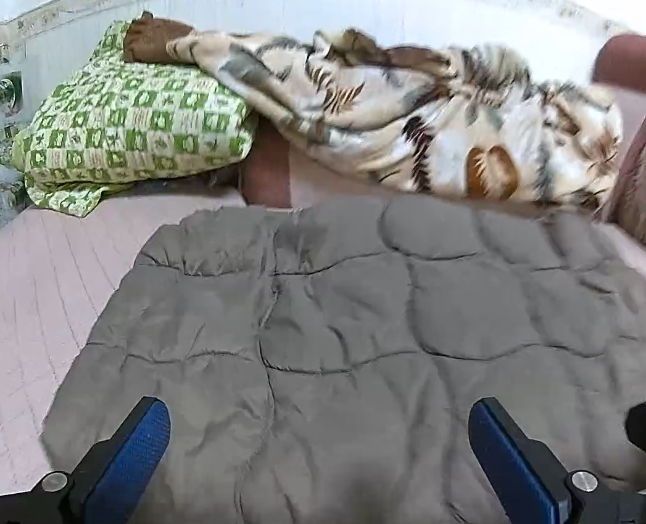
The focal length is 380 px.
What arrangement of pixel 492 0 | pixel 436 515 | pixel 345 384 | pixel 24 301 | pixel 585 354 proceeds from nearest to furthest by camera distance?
1. pixel 436 515
2. pixel 345 384
3. pixel 585 354
4. pixel 24 301
5. pixel 492 0

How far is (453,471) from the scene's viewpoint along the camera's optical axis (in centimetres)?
15.2

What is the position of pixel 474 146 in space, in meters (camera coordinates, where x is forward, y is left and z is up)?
(0.655, -0.283, 0.222)

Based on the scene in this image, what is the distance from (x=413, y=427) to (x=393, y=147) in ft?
1.823

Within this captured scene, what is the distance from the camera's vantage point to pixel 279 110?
1.975ft

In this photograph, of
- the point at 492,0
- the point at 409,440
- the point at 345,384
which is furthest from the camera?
the point at 492,0

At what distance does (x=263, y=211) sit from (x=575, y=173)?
0.678 metres

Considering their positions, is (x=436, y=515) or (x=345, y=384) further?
(x=345, y=384)

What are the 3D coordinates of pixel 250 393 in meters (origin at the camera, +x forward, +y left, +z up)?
(0.187, 0.038, -0.068)

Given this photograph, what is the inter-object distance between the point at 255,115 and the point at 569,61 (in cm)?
92.3

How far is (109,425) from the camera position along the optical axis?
16.4cm

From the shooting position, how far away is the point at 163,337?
21.9cm

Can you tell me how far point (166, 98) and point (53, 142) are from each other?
0.818ft

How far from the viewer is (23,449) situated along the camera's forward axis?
7.93 inches

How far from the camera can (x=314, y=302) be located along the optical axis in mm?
240

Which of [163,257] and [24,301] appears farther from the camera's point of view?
[24,301]

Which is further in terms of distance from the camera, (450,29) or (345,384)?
(450,29)

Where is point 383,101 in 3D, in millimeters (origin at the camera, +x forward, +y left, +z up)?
(660, -112, 301)

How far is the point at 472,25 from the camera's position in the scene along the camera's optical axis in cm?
80.9

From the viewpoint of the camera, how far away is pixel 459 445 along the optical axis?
0.161 metres

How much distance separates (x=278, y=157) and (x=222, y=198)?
0.129 meters

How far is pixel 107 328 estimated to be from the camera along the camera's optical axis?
0.231 m

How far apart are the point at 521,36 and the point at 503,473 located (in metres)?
1.120
